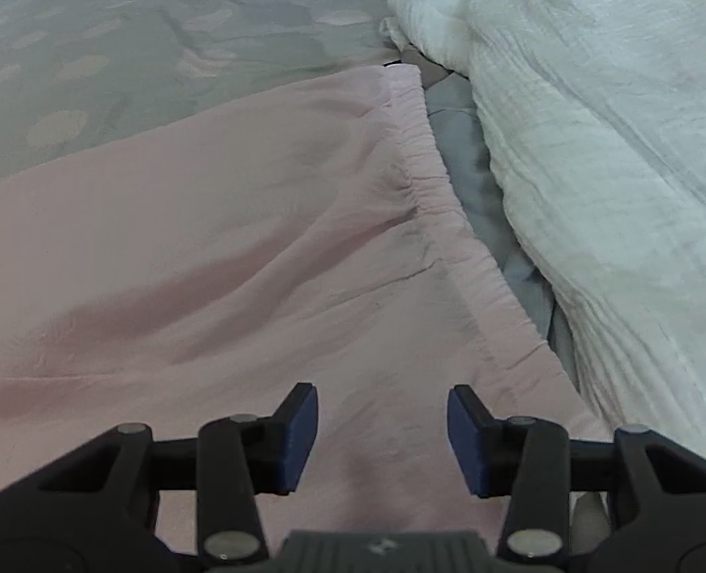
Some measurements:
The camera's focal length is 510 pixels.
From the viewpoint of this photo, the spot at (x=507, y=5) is 31.6 cm away.
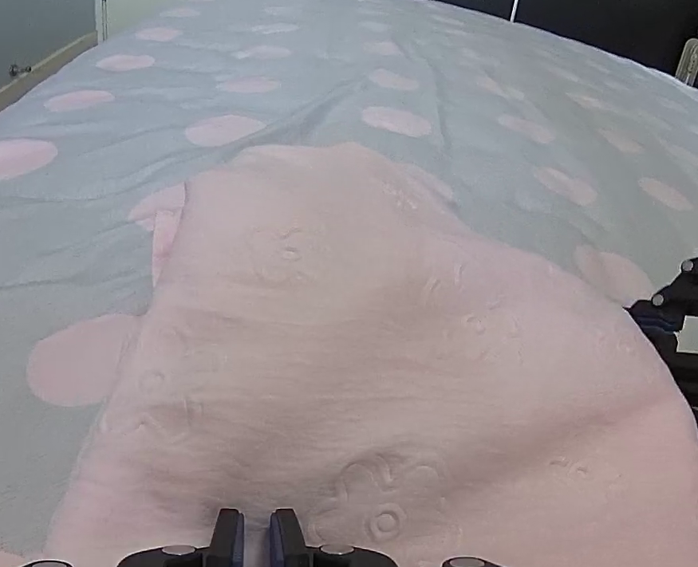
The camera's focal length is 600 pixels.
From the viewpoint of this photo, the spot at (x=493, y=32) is 117.5 cm away.
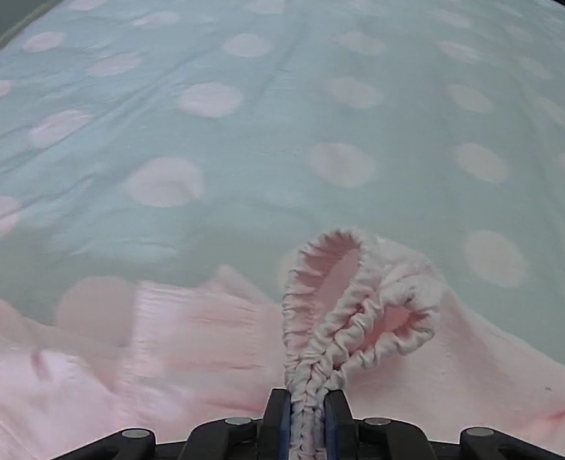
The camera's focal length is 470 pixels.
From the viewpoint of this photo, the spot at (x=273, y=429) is 9.9 cm away.
